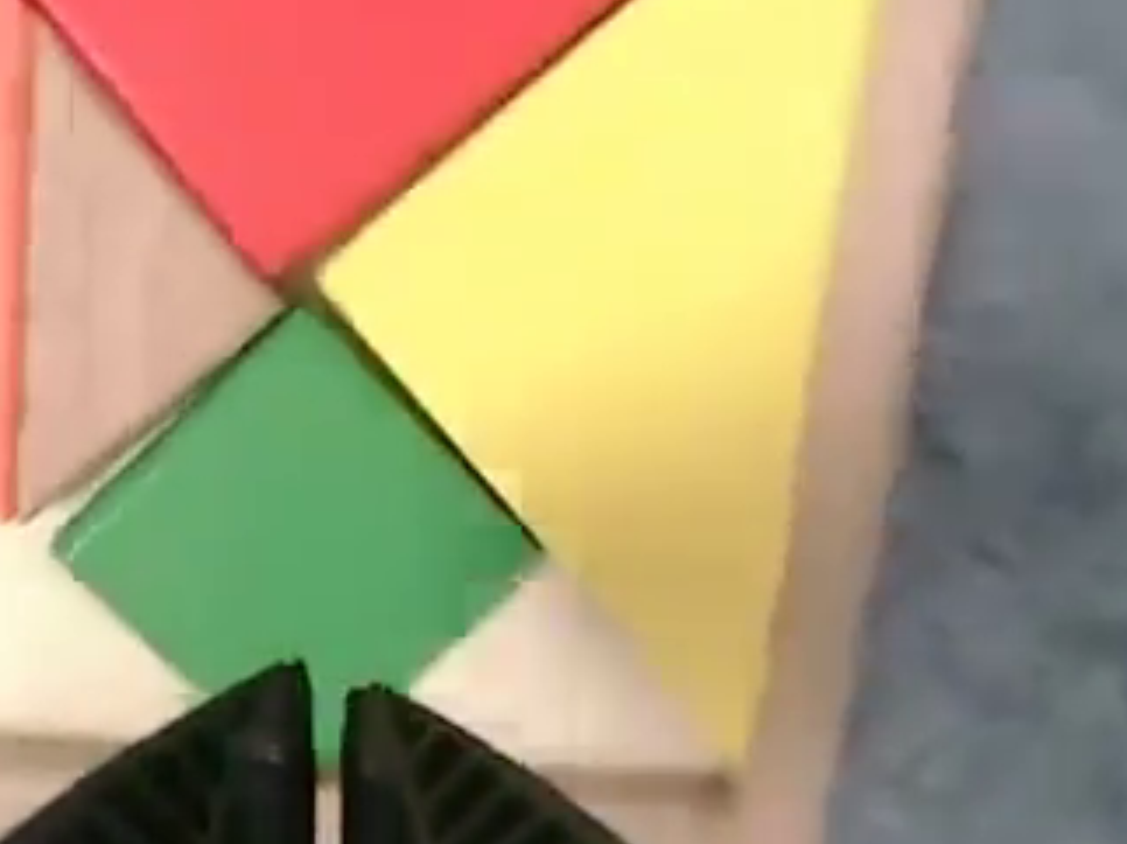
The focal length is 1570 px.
[request] Which direction, as seen by the camera, would carry the yellow triangle at (691, 299) away from the green square rather than toward it: right or left?
[reply] Right.
[request] After mirroring the image horizontally, which of the two has the larger x coordinate, the small tan triangle at (124, 274) or the green square?
[reply] The small tan triangle.
[request] Cropping slivers off the image's lower edge, which object is lost sooner, the small tan triangle at (124, 274) or the green square?
[reply] The green square.
[request] Suppose the camera faces due south. Is the yellow triangle at (691, 299) on the west or east side of the small tan triangle at (124, 274)?
[reply] West.
